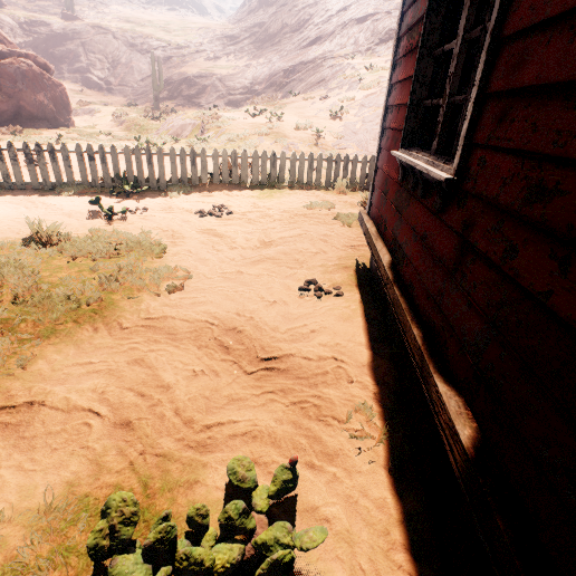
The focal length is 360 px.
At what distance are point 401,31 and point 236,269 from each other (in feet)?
11.0

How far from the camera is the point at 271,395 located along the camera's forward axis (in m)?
2.88

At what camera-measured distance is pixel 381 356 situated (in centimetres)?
327

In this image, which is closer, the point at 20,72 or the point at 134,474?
the point at 134,474

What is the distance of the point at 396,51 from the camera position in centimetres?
373

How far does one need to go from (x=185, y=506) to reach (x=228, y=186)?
801 centimetres

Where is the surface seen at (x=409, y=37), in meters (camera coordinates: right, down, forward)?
(1.14, -2.34, 3.27)

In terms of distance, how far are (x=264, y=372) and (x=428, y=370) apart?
5.42ft

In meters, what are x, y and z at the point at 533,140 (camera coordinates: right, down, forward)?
(0.88, -0.53, 1.24)

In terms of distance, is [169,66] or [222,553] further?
[169,66]

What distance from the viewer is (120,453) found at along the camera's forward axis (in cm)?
235

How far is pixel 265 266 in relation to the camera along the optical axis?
5166 mm

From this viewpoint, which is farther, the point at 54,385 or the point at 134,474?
the point at 54,385

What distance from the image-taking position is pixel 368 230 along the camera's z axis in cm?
386

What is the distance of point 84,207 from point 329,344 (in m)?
6.34

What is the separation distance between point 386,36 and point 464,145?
38181 millimetres

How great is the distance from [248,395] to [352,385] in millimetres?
857

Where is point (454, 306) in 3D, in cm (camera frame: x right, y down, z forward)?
(84, 9, 177)

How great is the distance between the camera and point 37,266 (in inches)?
179

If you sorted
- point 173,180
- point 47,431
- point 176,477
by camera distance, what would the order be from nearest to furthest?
point 176,477 < point 47,431 < point 173,180

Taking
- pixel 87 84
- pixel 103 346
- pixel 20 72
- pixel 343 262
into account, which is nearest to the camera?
pixel 103 346

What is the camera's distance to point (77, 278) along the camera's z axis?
445cm

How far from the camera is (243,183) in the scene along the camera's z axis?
9250mm
